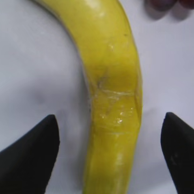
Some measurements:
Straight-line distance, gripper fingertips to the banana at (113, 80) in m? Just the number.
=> 0.033
